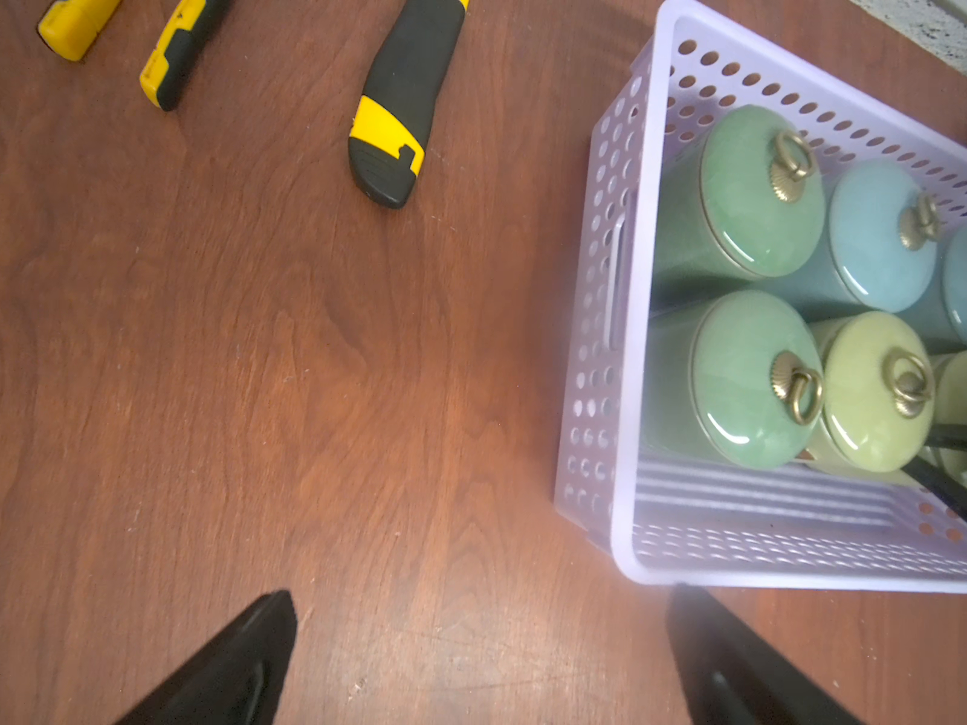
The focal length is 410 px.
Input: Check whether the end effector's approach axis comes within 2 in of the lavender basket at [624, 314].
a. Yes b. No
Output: b
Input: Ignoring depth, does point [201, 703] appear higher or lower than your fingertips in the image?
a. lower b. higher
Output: a
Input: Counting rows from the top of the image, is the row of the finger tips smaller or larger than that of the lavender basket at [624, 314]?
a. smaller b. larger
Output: b
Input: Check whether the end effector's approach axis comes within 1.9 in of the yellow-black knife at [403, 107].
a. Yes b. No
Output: b
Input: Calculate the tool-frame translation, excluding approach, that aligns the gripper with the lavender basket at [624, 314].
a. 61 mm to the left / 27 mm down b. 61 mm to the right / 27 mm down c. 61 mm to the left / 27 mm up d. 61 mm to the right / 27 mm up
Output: d
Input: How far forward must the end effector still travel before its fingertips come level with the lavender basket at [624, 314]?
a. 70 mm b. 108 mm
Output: b
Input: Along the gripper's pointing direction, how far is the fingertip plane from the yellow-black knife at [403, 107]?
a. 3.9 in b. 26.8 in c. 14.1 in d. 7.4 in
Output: d
